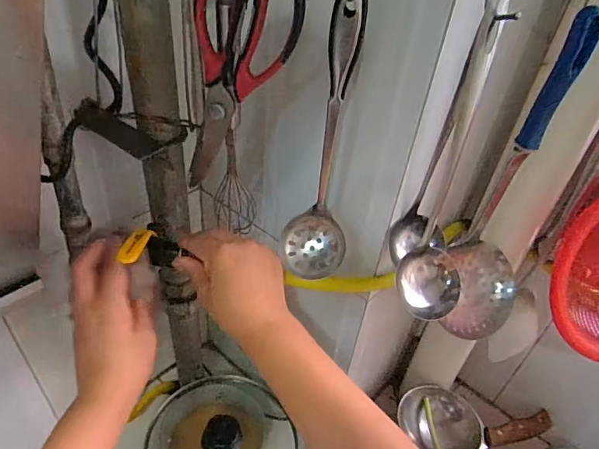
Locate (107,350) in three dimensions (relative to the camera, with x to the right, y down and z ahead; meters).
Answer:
(-0.157, 0.104, 0.360)

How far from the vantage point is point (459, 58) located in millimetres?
347

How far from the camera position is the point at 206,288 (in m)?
0.401

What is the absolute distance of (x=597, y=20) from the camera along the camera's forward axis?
0.352 m

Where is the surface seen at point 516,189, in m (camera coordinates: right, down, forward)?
(0.235, -0.036, 0.506)

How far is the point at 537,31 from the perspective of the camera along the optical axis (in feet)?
1.491

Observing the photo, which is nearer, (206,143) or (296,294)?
(206,143)

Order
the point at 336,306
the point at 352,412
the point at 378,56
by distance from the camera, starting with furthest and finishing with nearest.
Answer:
the point at 336,306 → the point at 378,56 → the point at 352,412

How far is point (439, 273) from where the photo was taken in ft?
1.417

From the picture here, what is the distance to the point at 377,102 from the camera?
404mm

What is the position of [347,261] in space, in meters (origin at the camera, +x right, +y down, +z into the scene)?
(0.054, 0.044, 0.518)

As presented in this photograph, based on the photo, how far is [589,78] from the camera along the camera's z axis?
43.6cm

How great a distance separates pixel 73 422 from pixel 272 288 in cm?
19.1

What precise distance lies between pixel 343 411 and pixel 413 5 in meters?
0.306

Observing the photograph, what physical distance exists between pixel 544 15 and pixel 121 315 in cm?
46.8

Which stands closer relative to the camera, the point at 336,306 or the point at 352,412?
the point at 352,412

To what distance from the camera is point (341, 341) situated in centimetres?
57.4

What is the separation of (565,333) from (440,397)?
0.833ft

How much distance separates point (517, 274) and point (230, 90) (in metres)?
0.420

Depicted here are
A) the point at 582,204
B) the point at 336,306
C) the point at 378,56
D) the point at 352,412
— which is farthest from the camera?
the point at 336,306

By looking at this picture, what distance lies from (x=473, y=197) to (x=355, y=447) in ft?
1.155

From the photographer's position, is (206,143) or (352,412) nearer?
(352,412)

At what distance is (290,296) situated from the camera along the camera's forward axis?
0.609m
